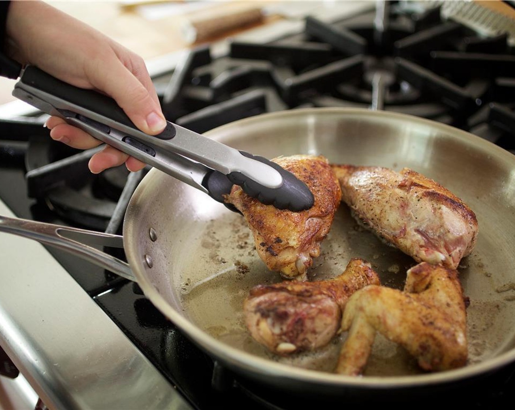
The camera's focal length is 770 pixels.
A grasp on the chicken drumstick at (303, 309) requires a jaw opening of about 0.049 m.
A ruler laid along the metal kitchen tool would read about 0.240 m.
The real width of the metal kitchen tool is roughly 0.034 m.
